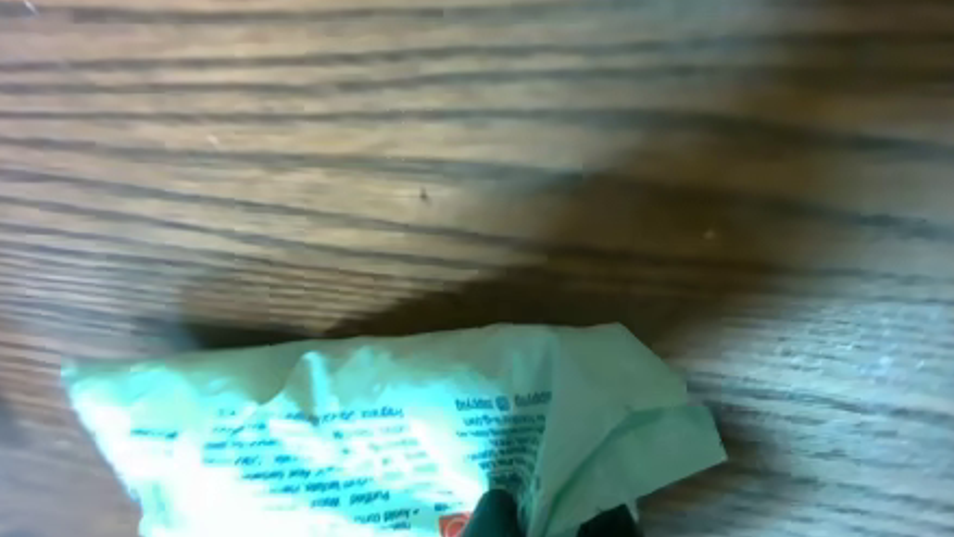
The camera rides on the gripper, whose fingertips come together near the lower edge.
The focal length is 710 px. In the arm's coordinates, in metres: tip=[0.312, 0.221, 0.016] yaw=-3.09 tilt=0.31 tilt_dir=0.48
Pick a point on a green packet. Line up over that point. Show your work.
Green packet: at (309, 453)
Going straight down, the gripper lands at: (574, 532)
Error right in the image ≈ -0.045 m
Error up in the image ≈ -0.004 m
Image right, in the arm's axes = (cos(yaw), sin(yaw)) = (cos(-3.09), sin(-3.09)) = (-0.999, -0.052)
Image up, in the arm's axes = (-sin(yaw), cos(yaw)) = (0.052, -0.999)
Move = error right × image right + error up × image up = -0.045 × (-0.999, -0.052) + (-0.004) × (0.052, -0.999) = (0.045, 0.006) m
New position = tip + move = (0.312, 0.221) + (0.045, 0.006) = (0.357, 0.227) m
Length of the move = √(0.045² + 0.006²) = 0.045 m
Already lined up (within 0.02 m)? 0.045 ≥ 0.02, so no
